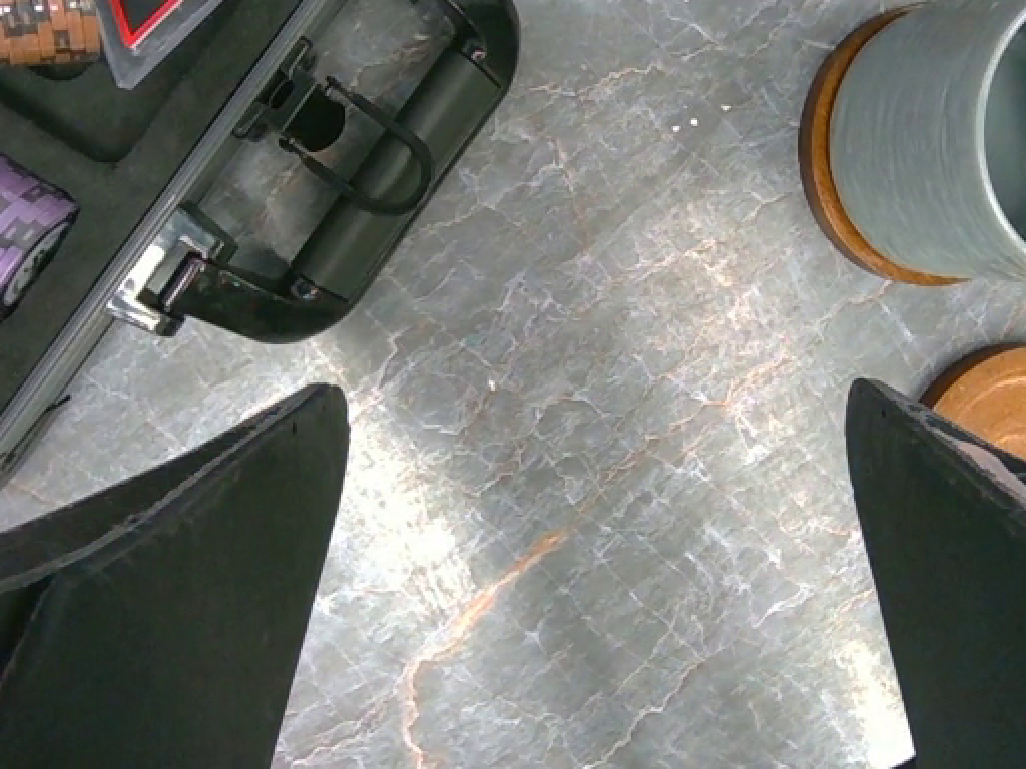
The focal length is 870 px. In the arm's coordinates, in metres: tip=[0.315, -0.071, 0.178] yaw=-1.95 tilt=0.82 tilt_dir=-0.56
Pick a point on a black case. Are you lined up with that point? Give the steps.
Black case: pixel (131, 149)
Going straight down, the gripper lands at: (506, 306)
Gap right in the image: about -0.107 m
Gap up in the image: about 0.052 m
Image right, in the arm's axes = (cos(yaw), sin(yaw)) = (cos(-1.95), sin(-1.95)) = (-0.370, -0.929)
Image up, in the arm's axes = (-sin(yaw), cos(yaw)) = (0.929, -0.370)
Move = gap right * image right + gap up * image up = -0.107 * (-0.370, -0.929) + 0.052 * (0.929, -0.370) = (0.088, 0.080) m
Target = tip + move = (0.315, -0.071) + (0.088, 0.080) = (0.403, 0.009) m
Length of the move = sqrt(0.088^2 + 0.080^2) = 0.119 m
Lined up (within 0.02 m)? 0.119 >= 0.02, so no
